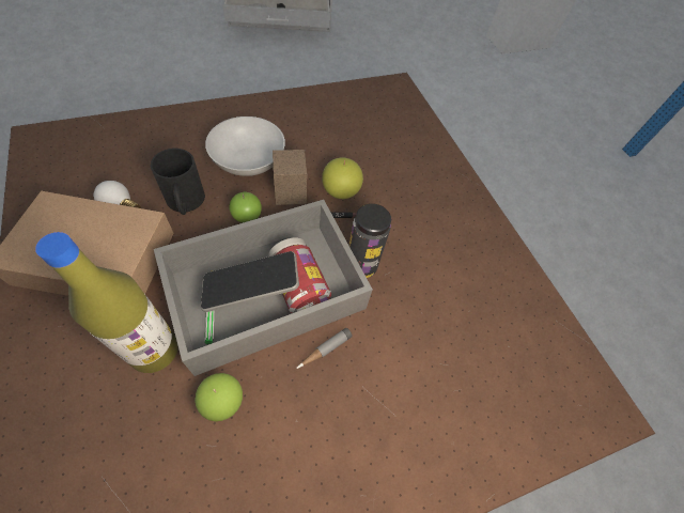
The estimated depth of the mug located at [181, 184] from the camera is 71.3 cm.
Behind the spot at [130, 329], at a greater camera distance, sits the jar located at [307, 276], by 14.9 cm.
Measured from the camera, the spot at [50, 30] sits behind the spot at [423, 109] by 103.6 cm.
Looking through the camera, the box located at [93, 233] is about 65.8 cm away.
Seen from the camera, the spot at [186, 285] lies at a depth of 69.0 cm.
From where the picture was taken, the marker located at [328, 346] is about 63.9 cm away.
Between the spot at [223, 204] and the spot at [138, 378], the greater distance from the camera belongs to the spot at [223, 204].
The spot at [89, 391] appears at a camera distance of 58.9 cm.
